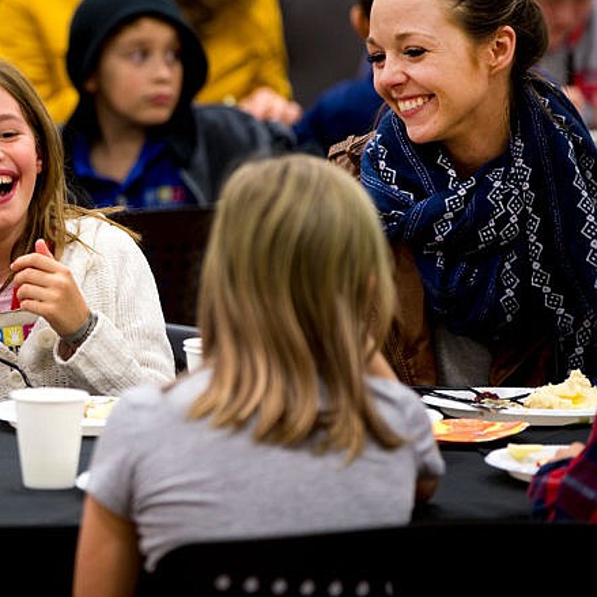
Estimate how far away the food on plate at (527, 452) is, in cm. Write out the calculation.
Edge pixels: (506, 448), (543, 449)
True size ≈ 6.0 cm
Size in the image = √((543 - 506)² + (449 - 448)²) = 37 px
Focal length ≈ 3190 px
Distance from the camera = focal length · true size / size in the image = 3190 · 6.0 / 37 = 517.3 cm
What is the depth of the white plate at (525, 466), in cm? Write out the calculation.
Edge pixels: (484, 459), (565, 445)
True size ≈ 13.2 cm
Size in the image = √((565 - 484)² + (459 - 445)²) = 82 px
Distance from the camera = focal length · true size / size in the image = 3190 · 13.2 / 82 = 513.5 cm
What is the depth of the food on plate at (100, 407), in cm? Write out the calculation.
Edge pixels: (85, 406), (113, 406)
True size ≈ 5.0 cm
Size in the image = 113 - 85 = 28 px
Distance from the camera = focal length · true size / size in the image = 3190 · 5.0 / 28 = 569.6 cm
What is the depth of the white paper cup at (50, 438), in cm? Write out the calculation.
Edge pixels: (50, 387), (50, 490)
True size ≈ 15.9 cm
Size in the image = 490 - 387 = 103 px
Distance from the camera = focal length · true size / size in the image = 3190 · 15.9 / 103 = 492.4 cm
